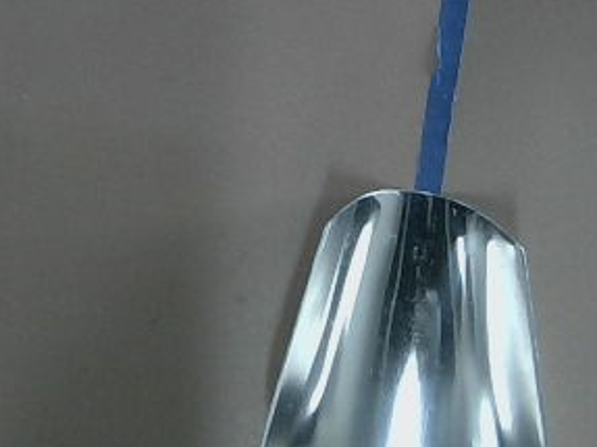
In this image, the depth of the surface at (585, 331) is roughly 0.362 m.
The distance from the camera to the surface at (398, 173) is 0.356 m.
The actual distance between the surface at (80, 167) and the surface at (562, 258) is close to 0.181 m.
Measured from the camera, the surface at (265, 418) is 0.368 m away.
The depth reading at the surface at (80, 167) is 0.356 m.
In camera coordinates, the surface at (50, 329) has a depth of 0.364 m.
